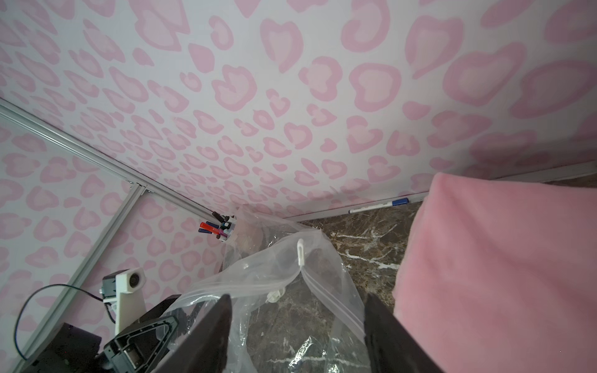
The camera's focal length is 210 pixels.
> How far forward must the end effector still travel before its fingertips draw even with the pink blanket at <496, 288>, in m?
0.079
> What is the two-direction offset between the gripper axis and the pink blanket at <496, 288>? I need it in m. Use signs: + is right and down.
0.193, 0.084
